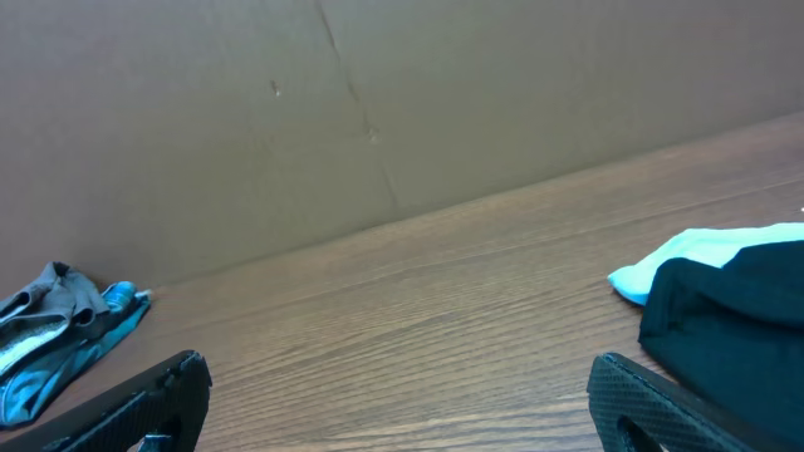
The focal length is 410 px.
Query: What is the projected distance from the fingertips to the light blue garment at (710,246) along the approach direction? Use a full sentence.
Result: Projected onto the approach axis, the distance from the fingertips to the light blue garment at (710,246) comes to 25.1 cm.
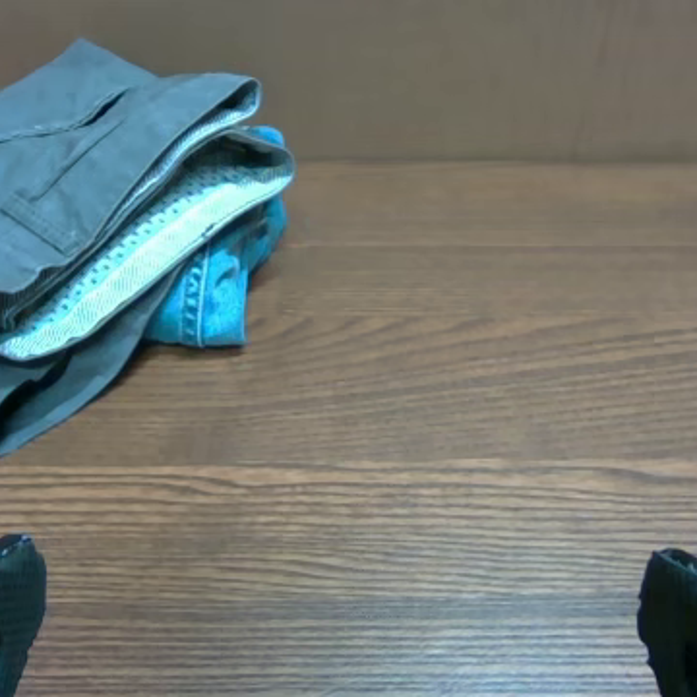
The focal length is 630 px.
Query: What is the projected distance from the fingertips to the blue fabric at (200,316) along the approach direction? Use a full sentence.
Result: Projected onto the approach axis, the distance from the fingertips to the blue fabric at (200,316) comes to 25.9 cm.
